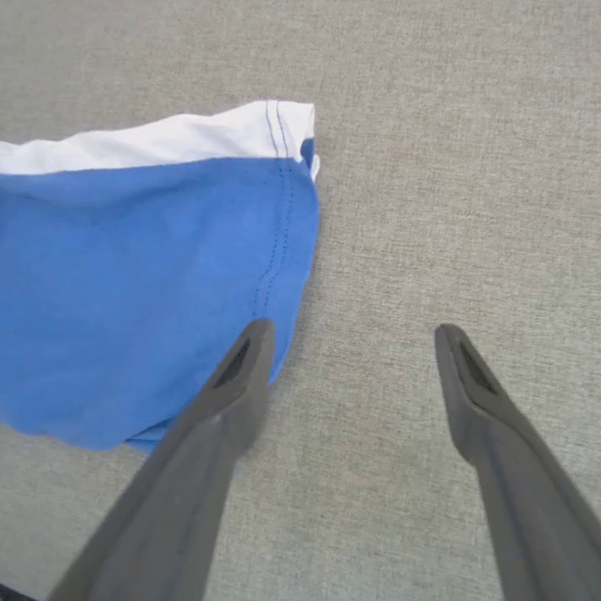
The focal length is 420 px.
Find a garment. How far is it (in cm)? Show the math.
Position in the image: (38, 278)
Edges: (48, 141), (72, 444)
Apparent size = sqrt((72 - 48)^2 + (444 - 141)^2) = 304 px
Physical size ≈ 14.6 cm
Distance from the camera = focal length * physical size / apparent size = 420 * 14.6 / 304 = 20.2 cm
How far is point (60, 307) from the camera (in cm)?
20.0
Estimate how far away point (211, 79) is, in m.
0.218
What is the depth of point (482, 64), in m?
0.190
